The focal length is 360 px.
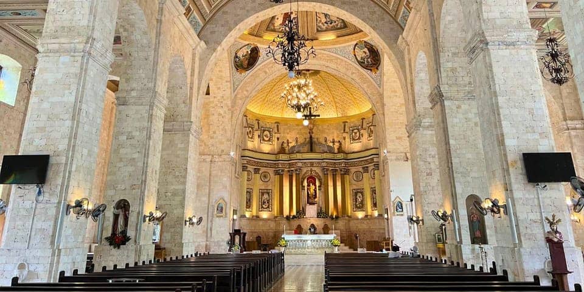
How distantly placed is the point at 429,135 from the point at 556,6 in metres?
5.67

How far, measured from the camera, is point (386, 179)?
19656 mm

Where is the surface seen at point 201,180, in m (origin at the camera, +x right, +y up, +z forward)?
(-4.82, -1.83, 19.08)

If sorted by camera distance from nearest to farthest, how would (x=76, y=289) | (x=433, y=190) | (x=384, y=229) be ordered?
(x=76, y=289)
(x=433, y=190)
(x=384, y=229)

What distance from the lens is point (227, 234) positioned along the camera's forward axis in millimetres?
18312

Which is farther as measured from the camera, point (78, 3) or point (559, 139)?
point (559, 139)

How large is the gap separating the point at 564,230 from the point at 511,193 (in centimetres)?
103

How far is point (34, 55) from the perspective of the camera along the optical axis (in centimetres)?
1353

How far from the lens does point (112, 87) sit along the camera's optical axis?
17.4 m

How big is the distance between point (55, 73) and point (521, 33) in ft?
29.9

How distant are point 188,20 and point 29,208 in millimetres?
9208

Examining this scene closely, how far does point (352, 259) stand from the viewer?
10070 mm

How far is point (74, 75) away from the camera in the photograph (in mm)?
6934

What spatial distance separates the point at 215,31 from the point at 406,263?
11480 millimetres

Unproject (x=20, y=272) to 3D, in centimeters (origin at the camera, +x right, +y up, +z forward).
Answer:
(-451, -211, 595)

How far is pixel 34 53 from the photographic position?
13547 millimetres

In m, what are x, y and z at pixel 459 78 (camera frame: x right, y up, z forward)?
(4.53, 1.82, 9.68)

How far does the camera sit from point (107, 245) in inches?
360

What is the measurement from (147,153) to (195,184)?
4.61 m

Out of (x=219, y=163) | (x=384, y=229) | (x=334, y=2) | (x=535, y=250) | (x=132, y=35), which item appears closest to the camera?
(x=535, y=250)

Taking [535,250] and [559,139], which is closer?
[535,250]

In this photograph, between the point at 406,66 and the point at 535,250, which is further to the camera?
the point at 406,66

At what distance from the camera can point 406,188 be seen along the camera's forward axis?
18344 millimetres
